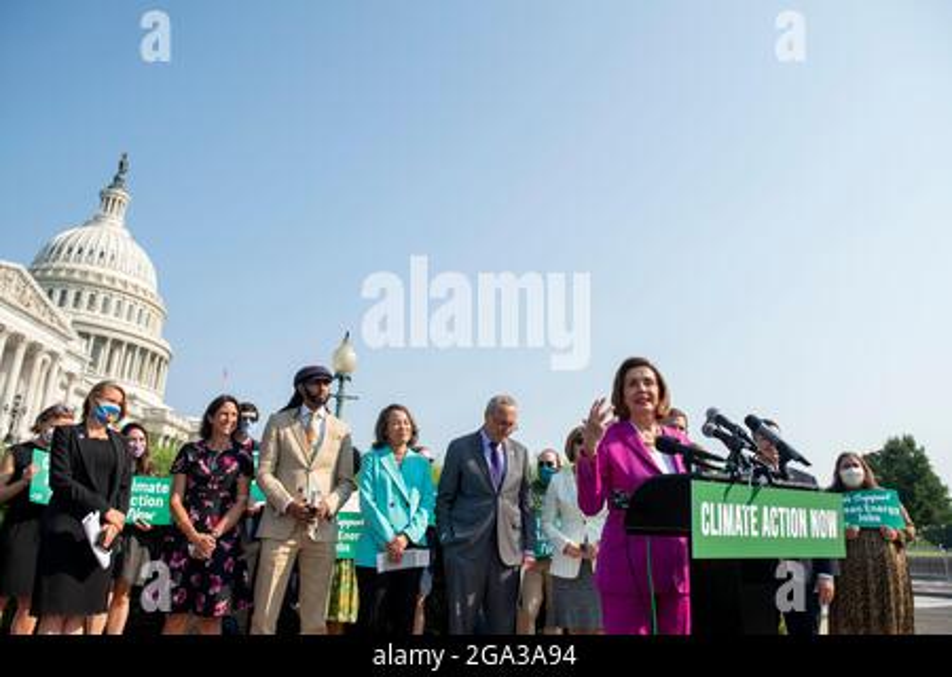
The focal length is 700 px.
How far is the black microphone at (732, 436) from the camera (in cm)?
330.3
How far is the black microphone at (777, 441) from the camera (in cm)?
369.1
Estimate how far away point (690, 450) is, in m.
3.220
